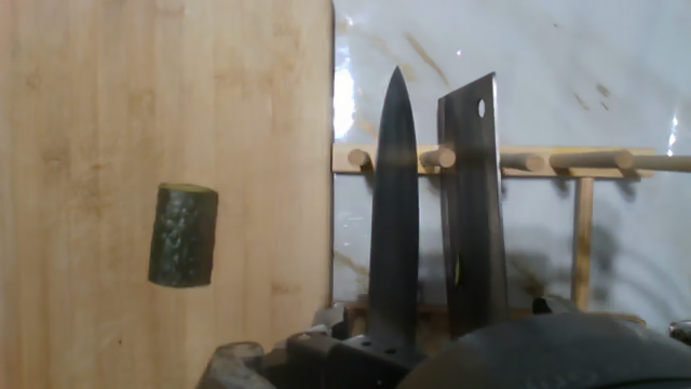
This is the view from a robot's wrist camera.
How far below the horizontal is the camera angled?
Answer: about 86 degrees
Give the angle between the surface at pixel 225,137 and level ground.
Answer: about 1 degree
